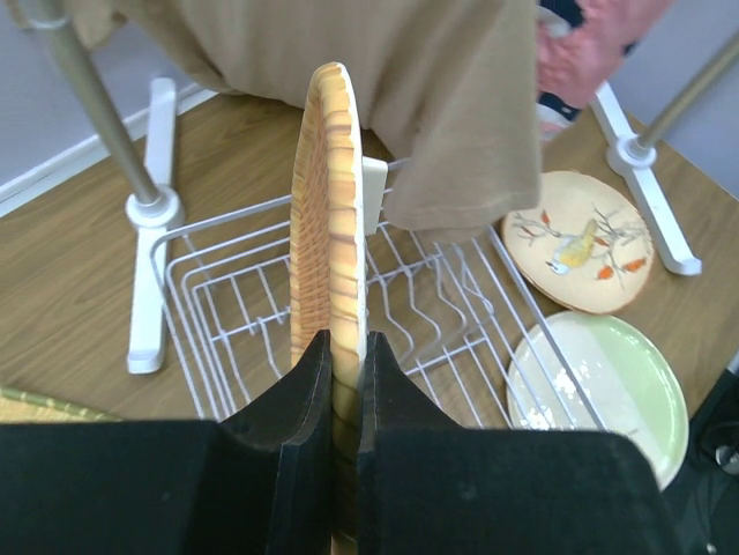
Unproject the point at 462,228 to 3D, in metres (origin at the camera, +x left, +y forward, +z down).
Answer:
(-0.074, 0.374, -0.045)

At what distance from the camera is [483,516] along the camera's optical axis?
0.098 ft

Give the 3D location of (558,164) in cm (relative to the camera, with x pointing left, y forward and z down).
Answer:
(-26.0, 62.9, -16.5)

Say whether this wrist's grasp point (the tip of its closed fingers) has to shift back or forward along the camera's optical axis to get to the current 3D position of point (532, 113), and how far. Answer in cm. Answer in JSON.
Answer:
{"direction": "forward", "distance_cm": 13.4}

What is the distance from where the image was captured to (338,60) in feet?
1.258

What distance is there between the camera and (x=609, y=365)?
20.56 inches

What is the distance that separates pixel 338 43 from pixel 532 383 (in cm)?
39.5

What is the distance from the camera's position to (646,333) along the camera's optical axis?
551 millimetres

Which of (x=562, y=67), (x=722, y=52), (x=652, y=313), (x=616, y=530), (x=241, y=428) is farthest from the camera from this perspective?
(x=652, y=313)

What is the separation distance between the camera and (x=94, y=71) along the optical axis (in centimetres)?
33.4

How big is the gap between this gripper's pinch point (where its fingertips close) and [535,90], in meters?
0.209

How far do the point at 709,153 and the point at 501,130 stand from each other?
0.601 metres

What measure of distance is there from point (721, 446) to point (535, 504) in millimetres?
628

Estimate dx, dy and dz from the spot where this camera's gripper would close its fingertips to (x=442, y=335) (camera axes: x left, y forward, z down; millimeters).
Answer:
(-86, 364, 41)

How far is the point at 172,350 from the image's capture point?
1.552 ft

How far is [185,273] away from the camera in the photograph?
0.501 m

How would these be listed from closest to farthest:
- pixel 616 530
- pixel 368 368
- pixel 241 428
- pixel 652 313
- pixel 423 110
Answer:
pixel 616 530, pixel 241 428, pixel 368 368, pixel 423 110, pixel 652 313

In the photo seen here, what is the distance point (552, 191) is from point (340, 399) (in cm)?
57.7

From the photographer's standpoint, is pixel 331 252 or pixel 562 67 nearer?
pixel 331 252

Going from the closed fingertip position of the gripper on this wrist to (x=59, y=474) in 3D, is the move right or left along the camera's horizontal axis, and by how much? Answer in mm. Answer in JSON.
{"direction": "left", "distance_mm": 16}

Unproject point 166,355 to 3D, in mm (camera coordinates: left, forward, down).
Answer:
(215, 470, 76)

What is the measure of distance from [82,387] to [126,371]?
1.69 inches

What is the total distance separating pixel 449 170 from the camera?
12.83 inches

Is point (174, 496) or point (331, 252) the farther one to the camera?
point (331, 252)

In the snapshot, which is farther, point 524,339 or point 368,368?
point 524,339

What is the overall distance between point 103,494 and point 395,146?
456 millimetres

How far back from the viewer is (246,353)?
477mm
